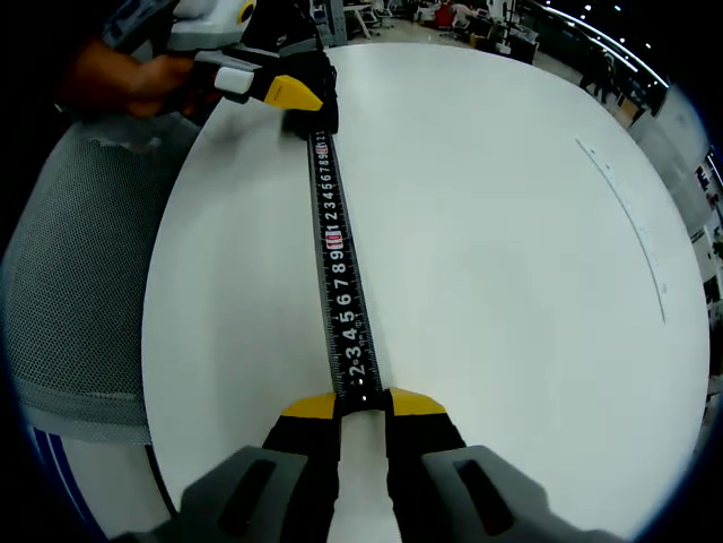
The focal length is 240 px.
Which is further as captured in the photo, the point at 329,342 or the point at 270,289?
the point at 270,289

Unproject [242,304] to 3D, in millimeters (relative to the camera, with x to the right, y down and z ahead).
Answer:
(-87, 17, 152)

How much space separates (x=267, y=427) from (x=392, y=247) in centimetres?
14.6

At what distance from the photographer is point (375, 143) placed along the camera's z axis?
201mm

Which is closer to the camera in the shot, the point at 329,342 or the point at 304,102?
the point at 329,342

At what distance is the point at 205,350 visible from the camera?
141 millimetres

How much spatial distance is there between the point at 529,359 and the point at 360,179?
186mm

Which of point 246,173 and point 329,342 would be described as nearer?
point 329,342

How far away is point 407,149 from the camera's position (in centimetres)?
19.5

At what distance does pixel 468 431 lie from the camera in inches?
4.52

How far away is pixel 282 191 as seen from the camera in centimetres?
18.5

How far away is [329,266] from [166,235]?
19.6 cm

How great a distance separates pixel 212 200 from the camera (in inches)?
7.55

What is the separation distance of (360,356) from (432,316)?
5.1 cm

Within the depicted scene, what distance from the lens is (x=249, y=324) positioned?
0.481ft

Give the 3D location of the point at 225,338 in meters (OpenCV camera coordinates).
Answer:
(-0.099, 0.041, 0.144)

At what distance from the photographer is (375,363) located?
0.122 m
